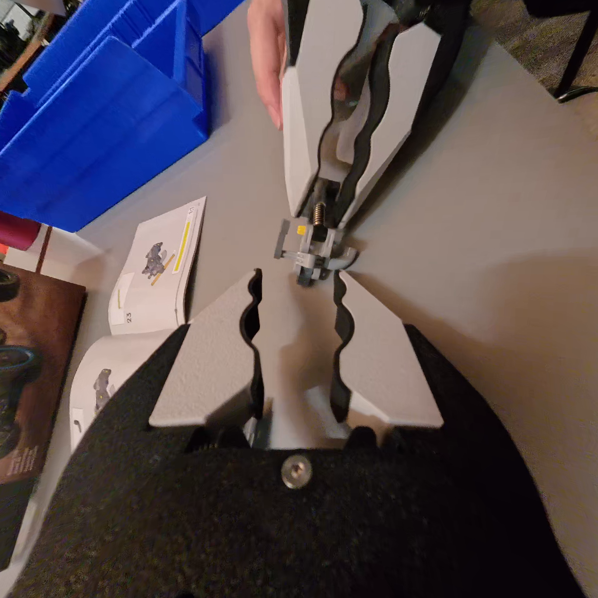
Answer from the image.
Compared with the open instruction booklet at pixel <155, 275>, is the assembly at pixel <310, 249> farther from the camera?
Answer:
no
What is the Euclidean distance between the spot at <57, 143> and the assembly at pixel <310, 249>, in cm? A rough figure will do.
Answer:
Around 30 cm, point to point.
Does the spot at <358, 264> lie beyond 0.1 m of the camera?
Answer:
yes
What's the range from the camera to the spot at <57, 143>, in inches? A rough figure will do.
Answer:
It's 10 in away.
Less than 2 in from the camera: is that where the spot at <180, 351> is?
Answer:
no
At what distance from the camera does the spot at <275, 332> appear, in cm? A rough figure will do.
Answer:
Estimated at 17 cm.
